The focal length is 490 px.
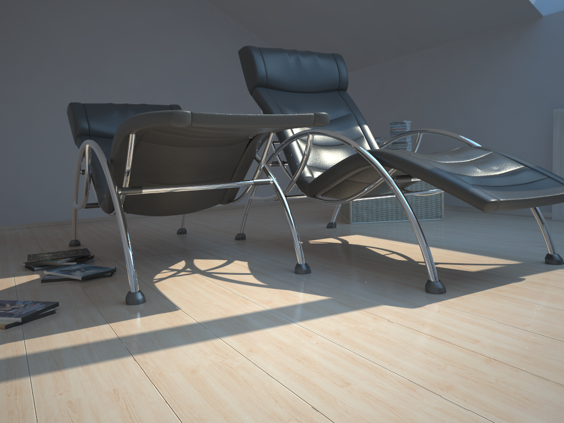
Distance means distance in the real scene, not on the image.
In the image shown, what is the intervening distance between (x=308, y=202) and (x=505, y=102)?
2.64 m

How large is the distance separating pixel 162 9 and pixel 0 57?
1.62 m

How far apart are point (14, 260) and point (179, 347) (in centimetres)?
198

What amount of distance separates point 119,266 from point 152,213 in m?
0.34

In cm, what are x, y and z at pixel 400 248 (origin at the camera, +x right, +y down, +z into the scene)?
(67, 21, 275)

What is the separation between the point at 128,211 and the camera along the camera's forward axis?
2482mm

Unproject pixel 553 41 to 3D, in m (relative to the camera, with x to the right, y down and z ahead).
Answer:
(1.98, -1.24, 3.57)

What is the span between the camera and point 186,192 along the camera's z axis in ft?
8.16

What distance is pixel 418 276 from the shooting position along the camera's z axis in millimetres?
2082

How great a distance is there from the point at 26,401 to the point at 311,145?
1738 millimetres

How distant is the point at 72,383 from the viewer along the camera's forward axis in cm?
118

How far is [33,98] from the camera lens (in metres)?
4.54

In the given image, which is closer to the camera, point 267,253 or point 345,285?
point 345,285

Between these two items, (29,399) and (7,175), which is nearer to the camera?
(29,399)

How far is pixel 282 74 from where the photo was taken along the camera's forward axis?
3.10m

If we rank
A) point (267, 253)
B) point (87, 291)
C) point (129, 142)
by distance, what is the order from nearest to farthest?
point (129, 142) < point (87, 291) < point (267, 253)

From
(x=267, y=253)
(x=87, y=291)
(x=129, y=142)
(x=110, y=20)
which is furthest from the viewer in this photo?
(x=110, y=20)

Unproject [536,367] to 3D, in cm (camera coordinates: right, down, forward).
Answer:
(60, 37, 116)

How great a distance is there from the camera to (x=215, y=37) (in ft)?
17.7

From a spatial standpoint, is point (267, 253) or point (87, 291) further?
point (267, 253)

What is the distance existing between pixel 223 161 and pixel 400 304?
1136 millimetres

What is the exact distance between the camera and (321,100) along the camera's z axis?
3205mm

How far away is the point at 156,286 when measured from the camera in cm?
212
